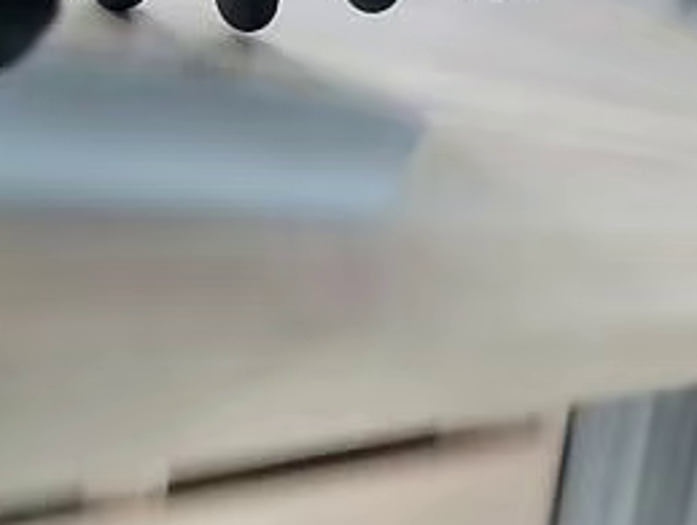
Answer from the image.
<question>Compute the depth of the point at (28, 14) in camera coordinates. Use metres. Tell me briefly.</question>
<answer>The point at (28, 14) has a depth from the camera of 0.059 m.</answer>
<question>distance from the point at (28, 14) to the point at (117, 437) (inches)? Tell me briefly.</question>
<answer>Taking depth into account, the point at (28, 14) and the point at (117, 437) are 2.6 in apart.</answer>
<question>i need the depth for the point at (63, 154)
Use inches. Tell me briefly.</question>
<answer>The depth of the point at (63, 154) is 5.2 in.</answer>
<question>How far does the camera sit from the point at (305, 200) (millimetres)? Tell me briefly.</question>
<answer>From the viewpoint of this photo, the point at (305, 200) is 156 mm away.</answer>
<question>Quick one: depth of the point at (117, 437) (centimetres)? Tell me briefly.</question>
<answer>The point at (117, 437) sits 11.1 cm from the camera.</answer>
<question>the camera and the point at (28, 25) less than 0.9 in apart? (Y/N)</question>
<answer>N.</answer>
